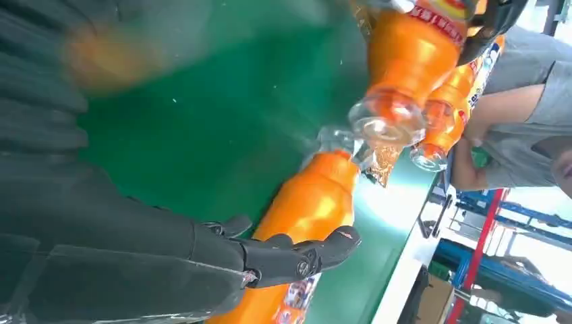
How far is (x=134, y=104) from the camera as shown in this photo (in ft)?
0.568

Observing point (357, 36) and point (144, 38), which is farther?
point (357, 36)

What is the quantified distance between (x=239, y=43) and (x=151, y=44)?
6.5 cm

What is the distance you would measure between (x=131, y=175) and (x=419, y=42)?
0.755 ft

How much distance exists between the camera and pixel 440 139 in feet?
1.662

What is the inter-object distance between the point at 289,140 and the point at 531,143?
810mm

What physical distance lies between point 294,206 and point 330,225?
0.034 m

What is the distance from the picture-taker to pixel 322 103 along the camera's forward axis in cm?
31.0

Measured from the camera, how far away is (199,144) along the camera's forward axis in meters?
0.213

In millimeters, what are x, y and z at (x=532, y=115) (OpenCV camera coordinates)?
(614, -122, 720)

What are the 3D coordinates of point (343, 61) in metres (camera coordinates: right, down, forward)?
(0.062, -0.111, 0.315)

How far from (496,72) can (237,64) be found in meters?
0.915

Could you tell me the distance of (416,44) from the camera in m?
0.227

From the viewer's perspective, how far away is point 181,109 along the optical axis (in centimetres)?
19.5

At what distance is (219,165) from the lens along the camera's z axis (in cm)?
23.2

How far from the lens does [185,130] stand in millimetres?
202

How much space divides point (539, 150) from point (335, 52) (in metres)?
0.777

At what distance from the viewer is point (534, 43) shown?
2.736 ft

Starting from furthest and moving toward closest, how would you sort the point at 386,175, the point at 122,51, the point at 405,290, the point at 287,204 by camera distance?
the point at 405,290 → the point at 386,175 → the point at 287,204 → the point at 122,51

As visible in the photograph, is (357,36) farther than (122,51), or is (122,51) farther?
(357,36)

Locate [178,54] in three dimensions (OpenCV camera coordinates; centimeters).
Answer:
(-6.9, -6.9, 18.4)

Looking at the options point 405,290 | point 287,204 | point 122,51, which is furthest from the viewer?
point 405,290

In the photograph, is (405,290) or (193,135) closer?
(193,135)
